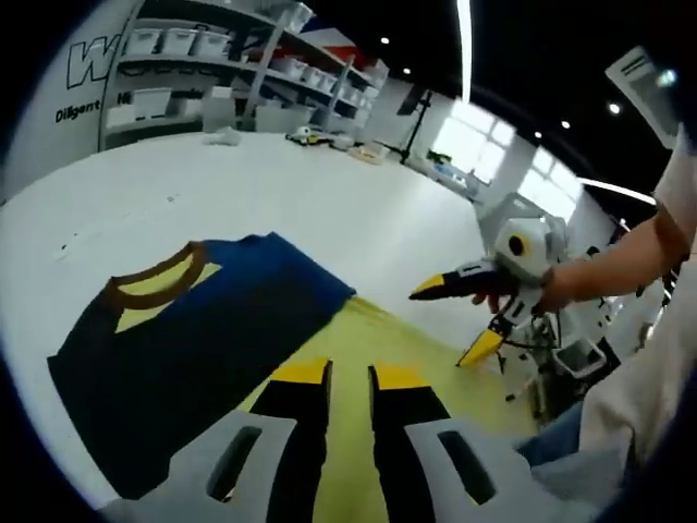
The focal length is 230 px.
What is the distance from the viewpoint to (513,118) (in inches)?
147.24

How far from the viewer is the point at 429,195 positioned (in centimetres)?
104.5

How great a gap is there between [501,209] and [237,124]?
234.0 cm

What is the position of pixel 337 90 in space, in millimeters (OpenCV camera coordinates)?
(-238, -2562, 2811)

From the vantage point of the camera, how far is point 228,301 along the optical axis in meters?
0.21

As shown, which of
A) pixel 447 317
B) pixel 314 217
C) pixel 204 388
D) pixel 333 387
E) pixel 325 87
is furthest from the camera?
pixel 325 87

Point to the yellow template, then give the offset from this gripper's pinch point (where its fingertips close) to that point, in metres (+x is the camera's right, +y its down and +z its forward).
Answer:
[376, 327], offset (0.030, 0.027, 0.136)

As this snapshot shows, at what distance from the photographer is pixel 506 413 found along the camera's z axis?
0.20 meters

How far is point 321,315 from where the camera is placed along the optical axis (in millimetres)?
242

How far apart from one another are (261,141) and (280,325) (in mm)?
937

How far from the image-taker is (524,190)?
4.36 m

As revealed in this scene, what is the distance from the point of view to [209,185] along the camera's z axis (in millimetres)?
396

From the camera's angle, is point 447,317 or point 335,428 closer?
point 335,428

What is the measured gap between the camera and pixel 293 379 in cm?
8.3

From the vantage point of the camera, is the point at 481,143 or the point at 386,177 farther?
the point at 481,143

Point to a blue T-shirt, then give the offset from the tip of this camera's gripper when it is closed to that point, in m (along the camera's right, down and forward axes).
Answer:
(195, 338), offset (-0.138, 0.019, 0.039)

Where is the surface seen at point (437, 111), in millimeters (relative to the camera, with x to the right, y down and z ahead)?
(2061, -3630, 4524)

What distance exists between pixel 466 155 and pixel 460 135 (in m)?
0.51

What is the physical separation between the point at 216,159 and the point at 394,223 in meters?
0.53
